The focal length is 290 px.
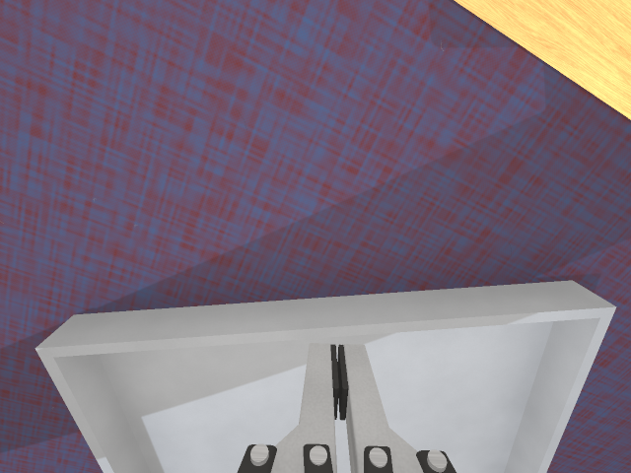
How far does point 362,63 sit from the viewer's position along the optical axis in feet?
0.43

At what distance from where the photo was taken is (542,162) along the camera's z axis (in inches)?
6.00

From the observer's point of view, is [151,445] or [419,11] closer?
[419,11]

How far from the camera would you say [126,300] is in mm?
173

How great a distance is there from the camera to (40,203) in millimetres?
149

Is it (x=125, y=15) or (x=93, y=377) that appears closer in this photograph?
(x=125, y=15)

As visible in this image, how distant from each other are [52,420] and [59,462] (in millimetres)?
50

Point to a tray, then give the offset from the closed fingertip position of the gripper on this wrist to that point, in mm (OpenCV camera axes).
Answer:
(257, 388), offset (-49, 55, 81)

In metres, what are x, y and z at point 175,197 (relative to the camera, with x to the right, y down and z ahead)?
(-0.073, -0.020, 0.151)

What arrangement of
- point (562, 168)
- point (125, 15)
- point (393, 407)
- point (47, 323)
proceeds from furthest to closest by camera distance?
1. point (393, 407)
2. point (47, 323)
3. point (562, 168)
4. point (125, 15)

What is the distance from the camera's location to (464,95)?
138 mm

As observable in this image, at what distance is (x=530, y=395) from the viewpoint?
215 millimetres

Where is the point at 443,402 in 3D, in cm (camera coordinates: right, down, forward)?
(9.5, 12.4, 21.6)

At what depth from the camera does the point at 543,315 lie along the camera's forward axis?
15.7 centimetres

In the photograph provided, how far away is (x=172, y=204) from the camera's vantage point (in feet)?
0.50

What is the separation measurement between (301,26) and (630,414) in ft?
1.22

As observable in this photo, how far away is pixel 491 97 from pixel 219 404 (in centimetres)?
25.1

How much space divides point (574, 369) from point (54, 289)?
0.32 meters
